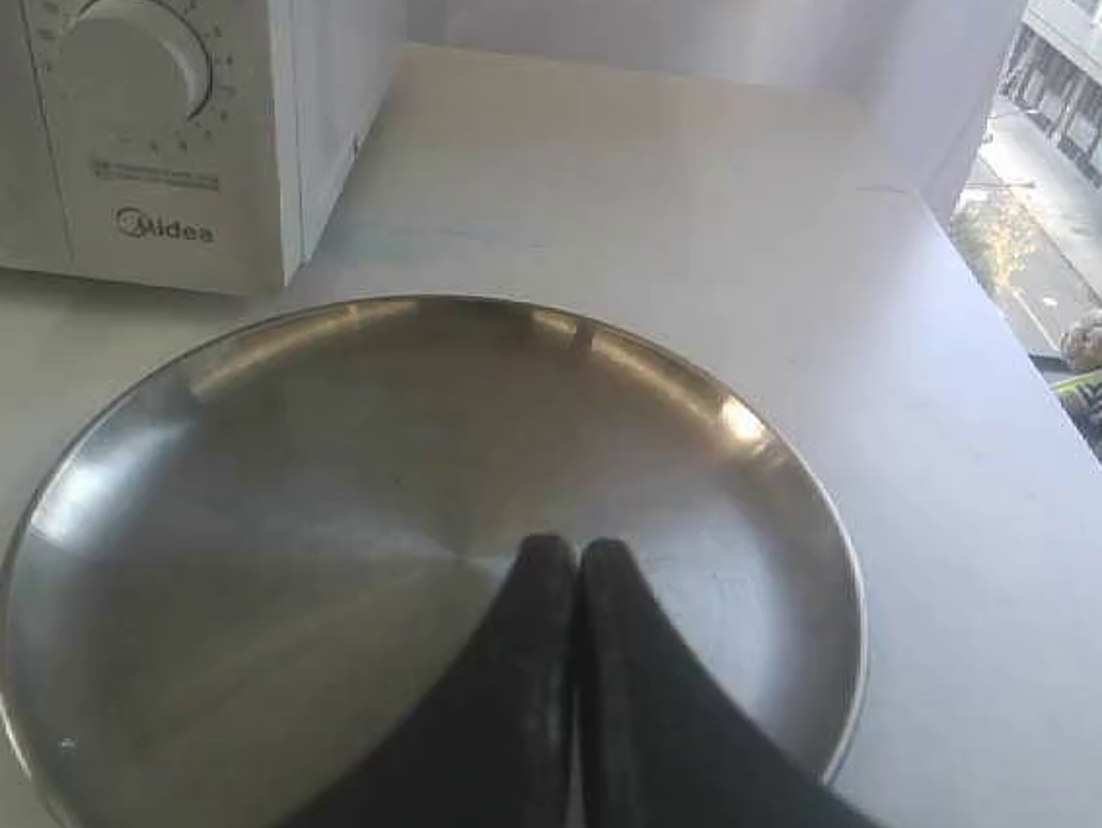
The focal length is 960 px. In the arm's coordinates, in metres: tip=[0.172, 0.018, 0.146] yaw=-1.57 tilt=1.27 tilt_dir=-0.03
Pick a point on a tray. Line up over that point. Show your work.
Tray: pixel (248, 573)
Going straight down, the gripper lands: below the image
Error right in the image ≈ -0.086 m
Error up in the image ≈ 0.127 m
Image right, in the arm's axes = (cos(yaw), sin(yaw)) = (cos(-1.57), sin(-1.57)) = (0.001, -1.000)
Image up, in the arm's axes = (-sin(yaw), cos(yaw)) = (1.000, 0.001)
Move = error right * image right + error up * image up = -0.086 * (0.001, -1.000) + 0.127 * (1.000, 0.001) = (0.127, 0.086) m
New position = tip + move = (0.172, 0.018) + (0.127, 0.086) = (0.299, 0.104) m
Distance to move = sqrt(0.127^2 + 0.086^2) = 0.153 m
Lined up already (within 0.02 m)? 0.153 >= 0.02, so no
